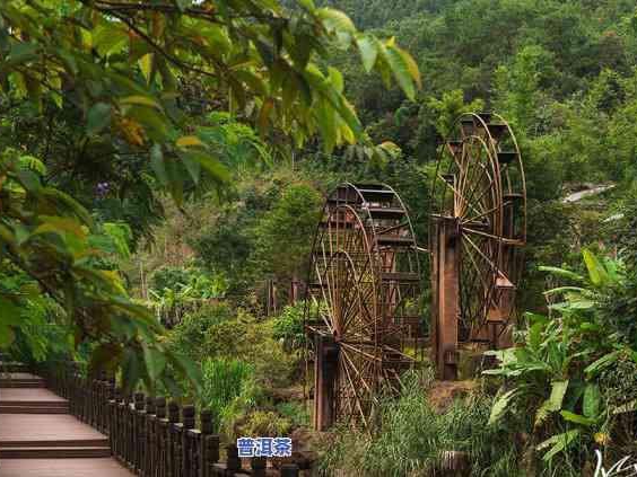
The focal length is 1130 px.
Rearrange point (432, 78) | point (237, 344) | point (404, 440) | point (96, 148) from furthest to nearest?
point (432, 78)
point (237, 344)
point (404, 440)
point (96, 148)

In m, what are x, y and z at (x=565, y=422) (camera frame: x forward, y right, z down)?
(11.82, 2.57, 1.92)

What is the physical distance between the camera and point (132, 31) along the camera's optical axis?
11.2ft

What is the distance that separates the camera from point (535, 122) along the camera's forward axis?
37926 mm

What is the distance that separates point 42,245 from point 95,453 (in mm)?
12539

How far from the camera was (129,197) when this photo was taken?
536 centimetres

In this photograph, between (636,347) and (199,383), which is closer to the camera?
(199,383)

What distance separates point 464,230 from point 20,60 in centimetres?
1503

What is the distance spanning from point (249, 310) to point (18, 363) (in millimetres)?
20382

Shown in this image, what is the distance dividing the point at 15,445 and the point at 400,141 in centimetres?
3130

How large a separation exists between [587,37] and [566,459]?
4342cm

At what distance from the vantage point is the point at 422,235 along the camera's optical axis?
1069 inches

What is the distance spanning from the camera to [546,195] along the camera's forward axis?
23547 millimetres

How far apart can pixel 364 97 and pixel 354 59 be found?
468 centimetres

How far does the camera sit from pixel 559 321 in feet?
43.4

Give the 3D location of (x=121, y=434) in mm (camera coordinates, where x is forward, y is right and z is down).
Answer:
(13800, -2412, 2405)

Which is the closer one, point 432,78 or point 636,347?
point 636,347

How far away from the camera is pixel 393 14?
255 feet

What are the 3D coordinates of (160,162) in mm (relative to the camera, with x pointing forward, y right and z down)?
(2732, -381, -183)

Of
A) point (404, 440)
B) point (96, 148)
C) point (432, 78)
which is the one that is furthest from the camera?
point (432, 78)

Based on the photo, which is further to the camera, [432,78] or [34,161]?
[432,78]

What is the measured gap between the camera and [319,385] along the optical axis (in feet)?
60.4

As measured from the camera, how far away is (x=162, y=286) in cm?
3797
